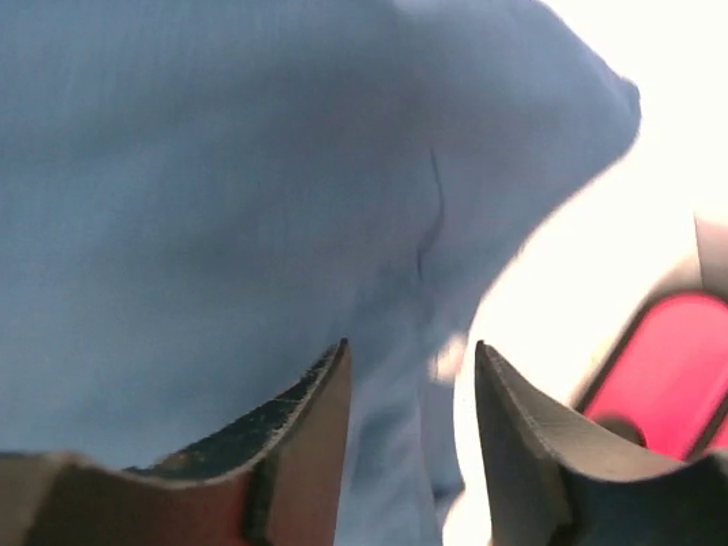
Operator: Whether the fabric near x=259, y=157 is to the gripper's right.
Robot: no
Operator: if the hand moves 2 inches straight ahead, does it still fall short of the fabric
Robot: no
